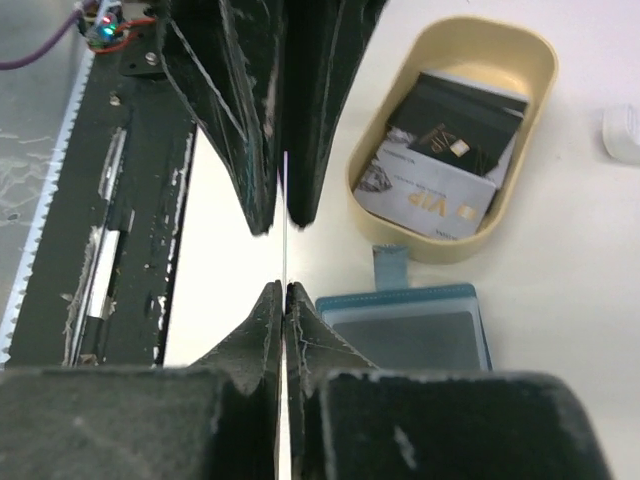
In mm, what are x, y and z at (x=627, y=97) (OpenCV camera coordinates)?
(234, -109, 345)

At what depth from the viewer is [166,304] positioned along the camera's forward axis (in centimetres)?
30.3

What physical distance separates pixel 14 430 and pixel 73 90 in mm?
450

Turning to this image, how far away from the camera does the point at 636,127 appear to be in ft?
1.015

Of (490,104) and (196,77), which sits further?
(490,104)

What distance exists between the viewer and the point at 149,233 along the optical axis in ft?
1.075

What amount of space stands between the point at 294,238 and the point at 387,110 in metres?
0.119

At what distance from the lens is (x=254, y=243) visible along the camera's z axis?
1.045ft

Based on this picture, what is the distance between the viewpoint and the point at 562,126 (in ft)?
1.112

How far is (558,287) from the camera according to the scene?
0.950ft

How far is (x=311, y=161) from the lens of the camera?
15.2 cm

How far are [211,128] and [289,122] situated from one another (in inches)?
1.22

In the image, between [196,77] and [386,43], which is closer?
[196,77]

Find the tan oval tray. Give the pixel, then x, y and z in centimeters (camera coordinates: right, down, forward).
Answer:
[506,44], at (14.1, -14.8, 33.7)

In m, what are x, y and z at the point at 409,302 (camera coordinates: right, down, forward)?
(0.057, 0.041, 0.285)

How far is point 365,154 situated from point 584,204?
0.508 feet

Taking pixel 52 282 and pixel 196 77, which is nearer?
pixel 196 77

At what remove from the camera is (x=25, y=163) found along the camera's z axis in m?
0.362
